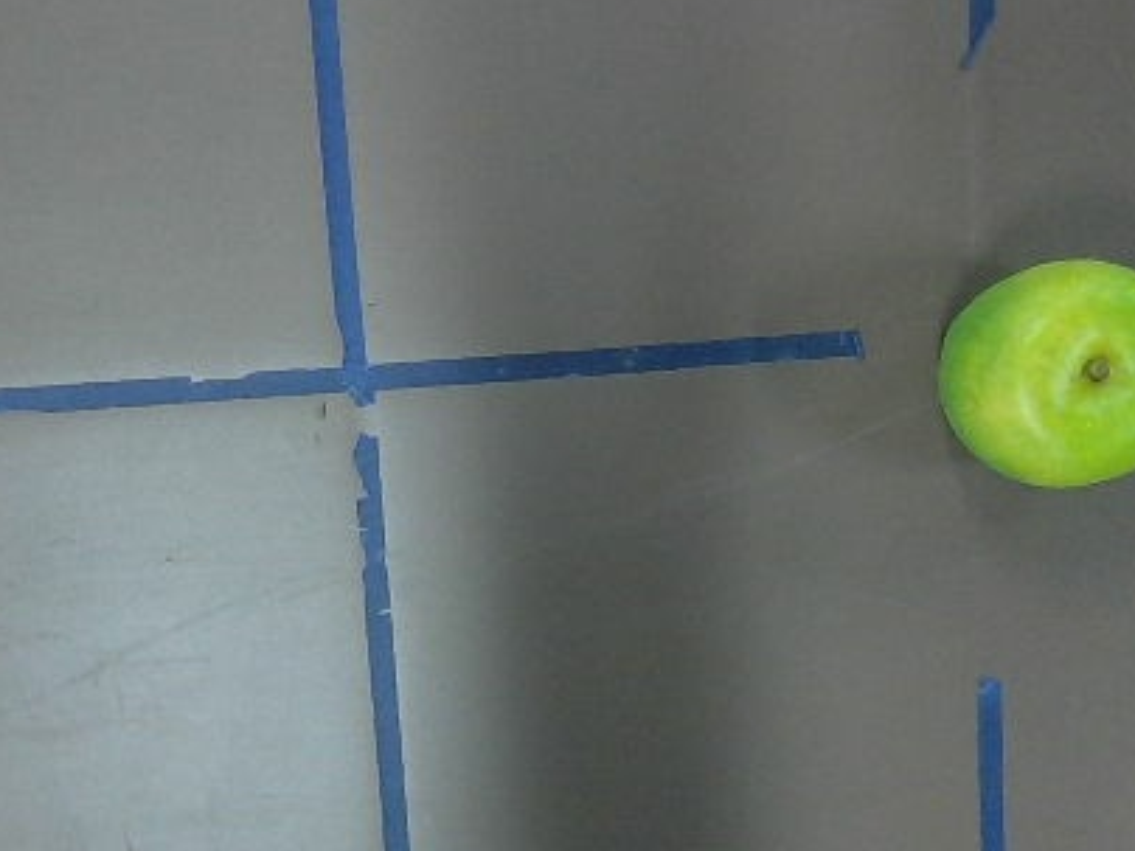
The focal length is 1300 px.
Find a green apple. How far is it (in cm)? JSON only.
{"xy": [1071, 366], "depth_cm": 43.7}
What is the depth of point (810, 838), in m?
0.523
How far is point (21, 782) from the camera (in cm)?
51.2
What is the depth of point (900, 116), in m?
0.488
